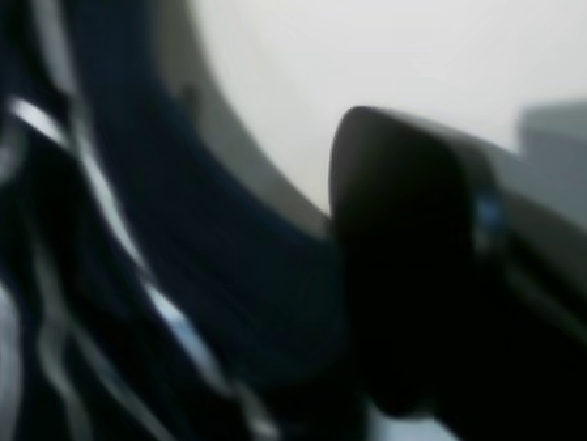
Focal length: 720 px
- The spot at pixel (66, 306) vs the spot at pixel (140, 198): is the first one nearer the camera?
- no
- the depth at the spot at pixel (32, 253)?
- 131 mm
- Estimate how far from the lens the spot at pixel (60, 149) is.
- 119 mm
- Along the viewing direction, how far away is the spot at pixel (568, 153)?
- 112 mm
- What is the depth value of the spot at pixel (9, 77)?
- 115 mm
- How far is the spot at pixel (100, 42) from me, looking through this camera?
- 125 mm
